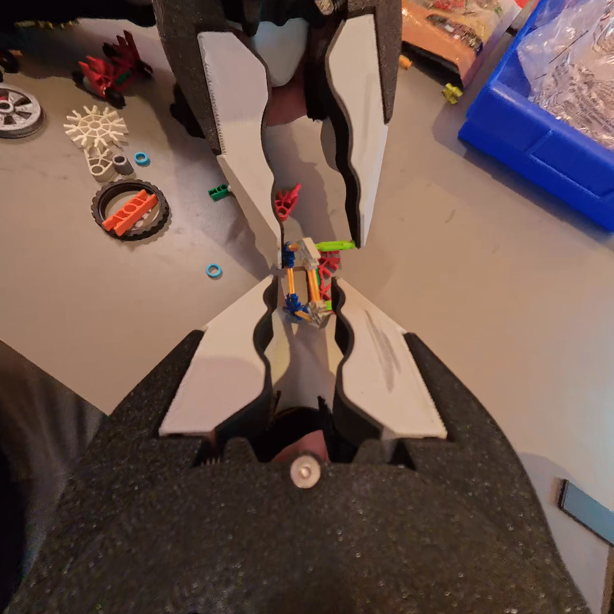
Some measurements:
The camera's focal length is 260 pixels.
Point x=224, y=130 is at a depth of 4 inches.
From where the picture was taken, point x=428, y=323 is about 8 inches away.
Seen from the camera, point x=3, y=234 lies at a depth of 6 inches.
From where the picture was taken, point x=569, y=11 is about 9 inches away.
